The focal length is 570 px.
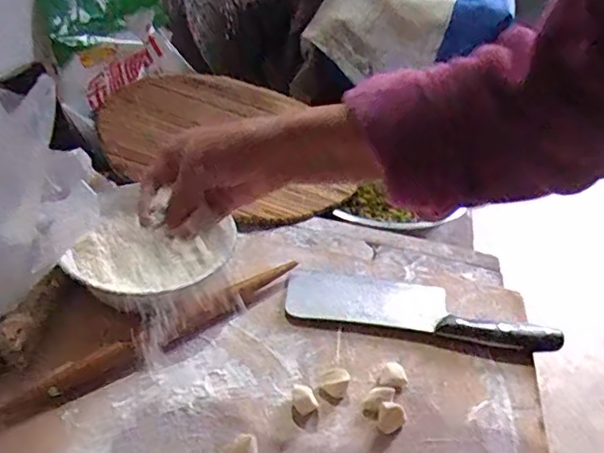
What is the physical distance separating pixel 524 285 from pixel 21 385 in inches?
68.78

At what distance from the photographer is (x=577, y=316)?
6.124 ft

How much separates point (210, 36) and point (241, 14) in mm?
139

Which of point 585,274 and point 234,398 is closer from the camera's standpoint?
point 234,398

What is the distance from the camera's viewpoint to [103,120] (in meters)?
0.821

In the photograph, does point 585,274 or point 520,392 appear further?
point 585,274

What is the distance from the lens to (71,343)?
0.515 m

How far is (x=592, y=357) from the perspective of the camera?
152.5cm

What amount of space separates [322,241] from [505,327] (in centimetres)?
25.2

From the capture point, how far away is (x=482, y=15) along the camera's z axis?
3.771ft

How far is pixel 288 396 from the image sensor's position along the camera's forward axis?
51.6 centimetres

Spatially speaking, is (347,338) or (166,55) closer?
(347,338)

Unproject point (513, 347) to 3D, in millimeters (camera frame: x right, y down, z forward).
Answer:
(214, 123, 578)

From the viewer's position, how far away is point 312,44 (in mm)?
1104

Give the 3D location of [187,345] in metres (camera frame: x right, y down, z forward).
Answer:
(-0.109, 0.114, 0.548)

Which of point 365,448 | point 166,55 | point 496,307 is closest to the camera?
point 365,448

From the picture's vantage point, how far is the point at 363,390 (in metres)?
0.528

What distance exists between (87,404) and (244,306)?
175 millimetres

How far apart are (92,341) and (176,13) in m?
0.774

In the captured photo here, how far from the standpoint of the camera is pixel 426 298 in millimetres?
628

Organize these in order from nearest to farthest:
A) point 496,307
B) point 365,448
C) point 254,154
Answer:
point 254,154 < point 365,448 < point 496,307

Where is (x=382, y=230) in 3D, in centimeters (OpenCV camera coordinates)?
(11.0, 0.6, 78.0)

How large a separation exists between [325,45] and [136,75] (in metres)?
0.372
